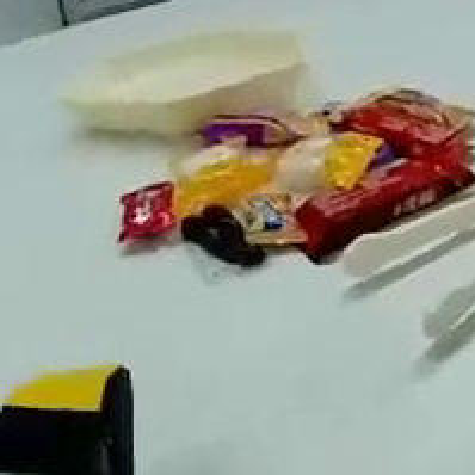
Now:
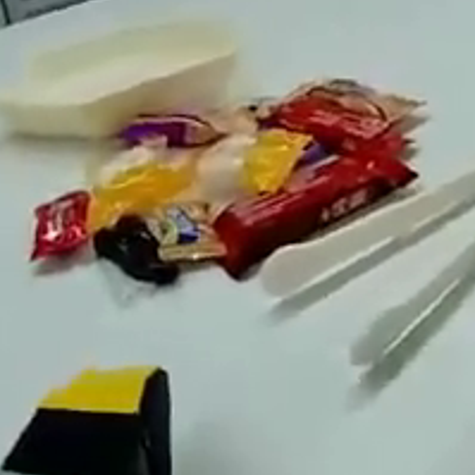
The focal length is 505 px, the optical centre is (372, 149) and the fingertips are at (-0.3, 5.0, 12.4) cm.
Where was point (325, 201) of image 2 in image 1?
[398, 198]
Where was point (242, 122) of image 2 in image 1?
[317, 126]
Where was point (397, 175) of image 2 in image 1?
[461, 177]
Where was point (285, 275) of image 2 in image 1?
[363, 260]
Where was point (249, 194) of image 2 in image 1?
[328, 189]
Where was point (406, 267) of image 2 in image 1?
[470, 257]
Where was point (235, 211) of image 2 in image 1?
[315, 203]
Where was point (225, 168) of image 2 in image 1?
[304, 166]
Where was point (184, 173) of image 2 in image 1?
[267, 169]
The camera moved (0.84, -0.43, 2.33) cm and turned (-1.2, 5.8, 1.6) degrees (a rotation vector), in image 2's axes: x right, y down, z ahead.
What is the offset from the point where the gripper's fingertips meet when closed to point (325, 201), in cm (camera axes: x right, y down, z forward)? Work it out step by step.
In image 1: (398, 198)
Lens distortion: small
Corrected for the turn = (398, 198) rotated by (1.2, -5.8, -1.6) degrees = (348, 187)
Disparity in x = 348 - 325 = 23 px
Pixels from centre = 348 - 372 = -24 px
Depth = (focal length * move right - pixels from centre * move ahead) / disparity = (505 * 0.84 - (-24) * 2.33) / 23 = (424.2 - (-55.92)) / 23 = 480.12 / 23 = 20.9 cm
Right of the camera = (x - centre x) * depth / focal length = (325 - 372) * 20.9 / 505 = -1.9 cm
Down from the camera = (y - centre y) * depth / focal length = (201 - 149) * 20.9 / 505 = 2.2 cm
From the fingertips = (right, down, depth) - fingertips = (-1.9, 2.2, 20.9) - (-0.3, 5.0, 12.4) = (-1.6, -2.8, 8.5) cm
Between the fingers? no
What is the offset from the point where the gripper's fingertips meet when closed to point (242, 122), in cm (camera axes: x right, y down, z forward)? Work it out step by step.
In image 1: (317, 126)
Lens distortion: too large to triangulate
Estimated depth: about 29.0 cm
Right of the camera: about -7.7 cm
Down from the camera: about -1.6 cm
From the fingertips = (right, down, depth) - fingertips = (-7.7, -1.6, 29.0) - (-0.3, 5.0, 12.4) = (-7.4, -6.6, 16.6) cm
Between the fingers? no
